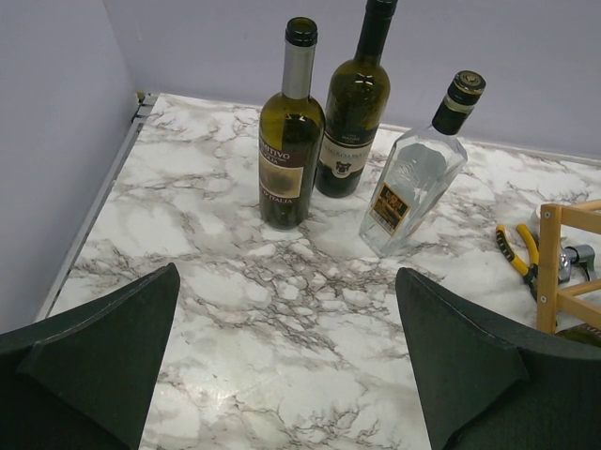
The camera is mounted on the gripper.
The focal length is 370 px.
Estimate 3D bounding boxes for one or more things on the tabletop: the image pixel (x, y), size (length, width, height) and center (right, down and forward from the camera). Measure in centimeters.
green glass wine bottle: [292, 122]; [6.8, 4.2, 29.2]; [-1.4, -8.2, 43.3] cm
clear glass bottle: [421, 165]; [7.1, 4.5, 27.9]; [12.9, -4.4, 43.3] cm

